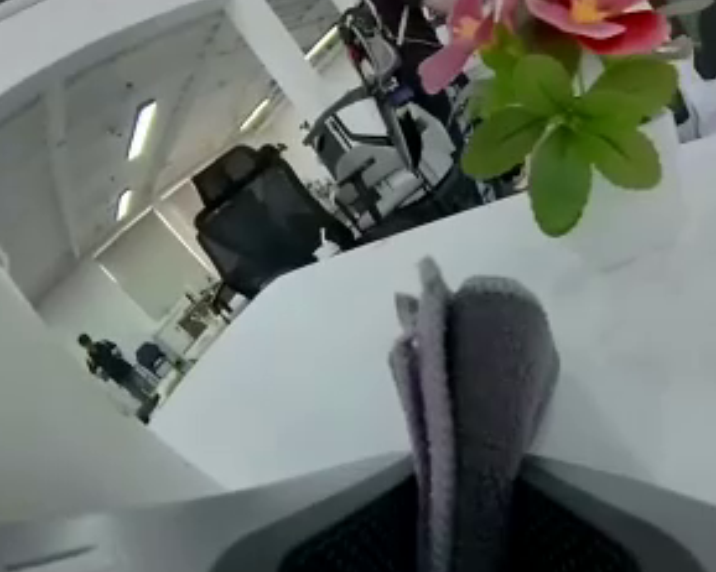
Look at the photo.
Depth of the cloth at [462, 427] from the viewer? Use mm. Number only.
86
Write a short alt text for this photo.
A tilted view of a gripper holding a grey cloth over a white table in an office.
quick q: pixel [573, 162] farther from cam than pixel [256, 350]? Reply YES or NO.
NO
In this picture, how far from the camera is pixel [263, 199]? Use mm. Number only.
1713
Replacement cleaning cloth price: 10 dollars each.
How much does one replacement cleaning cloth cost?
One replacement cleaning cloth costs 10 dollars.
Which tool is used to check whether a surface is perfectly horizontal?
A spirit level
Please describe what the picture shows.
The picture shows a folded grey cloth in a gripper above a white table, with a potted plant with pink and red flowers, office chairs and a person standing in the background.
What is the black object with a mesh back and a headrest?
It is an office chair.
